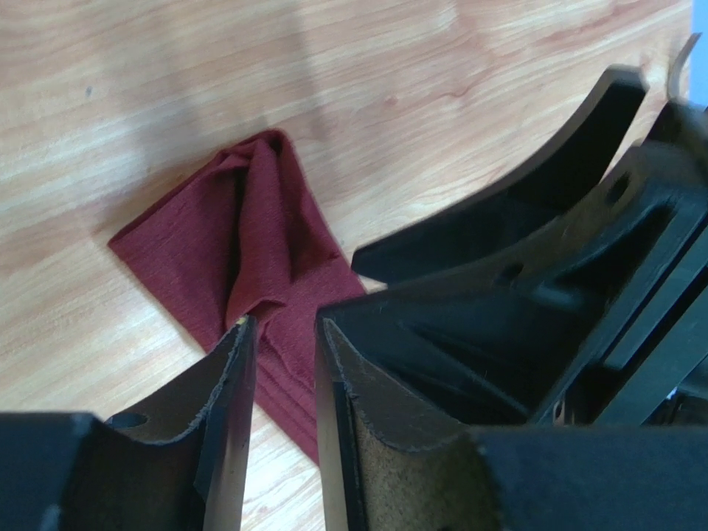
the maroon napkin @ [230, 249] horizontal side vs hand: Left
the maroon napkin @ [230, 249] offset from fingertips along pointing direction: 7 cm
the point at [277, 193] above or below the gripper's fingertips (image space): Above
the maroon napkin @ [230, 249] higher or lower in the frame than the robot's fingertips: Higher
